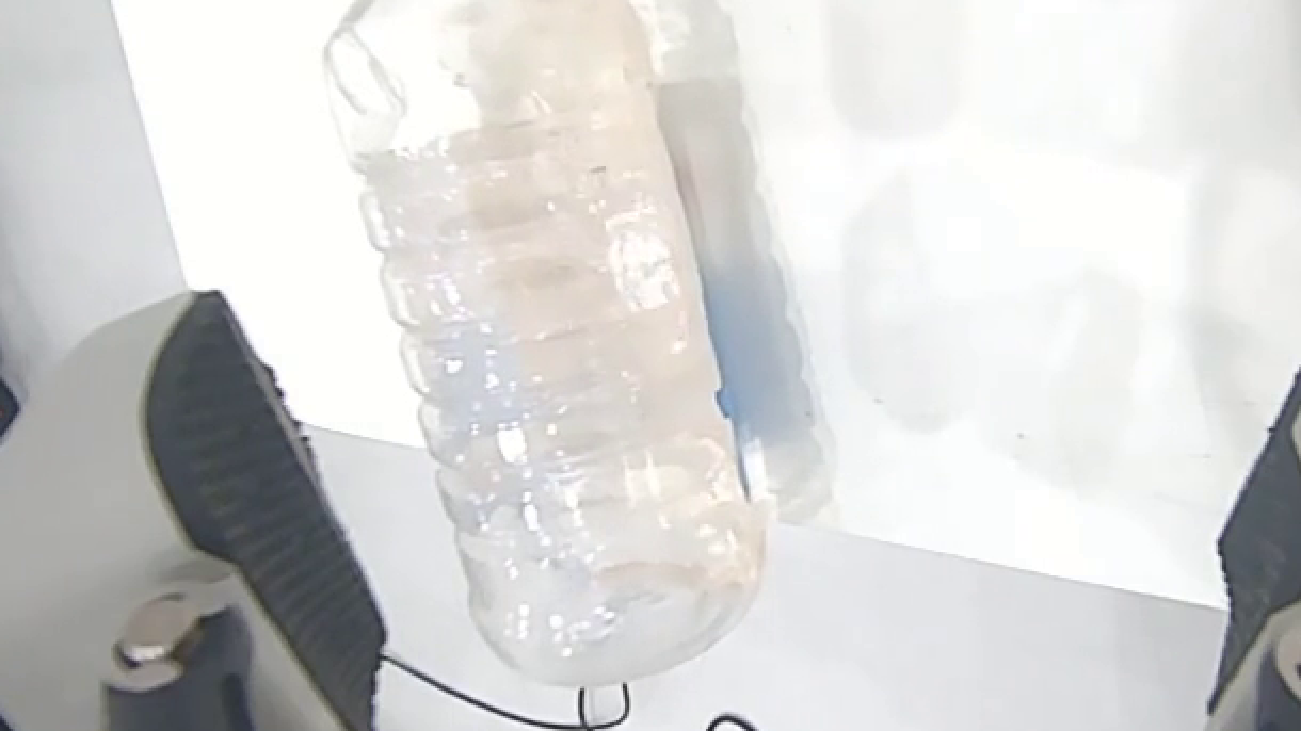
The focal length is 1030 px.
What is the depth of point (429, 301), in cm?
19.8
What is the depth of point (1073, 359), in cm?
20.5
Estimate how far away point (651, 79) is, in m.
0.210
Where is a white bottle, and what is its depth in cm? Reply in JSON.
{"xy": [483, 73], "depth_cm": 18.8}
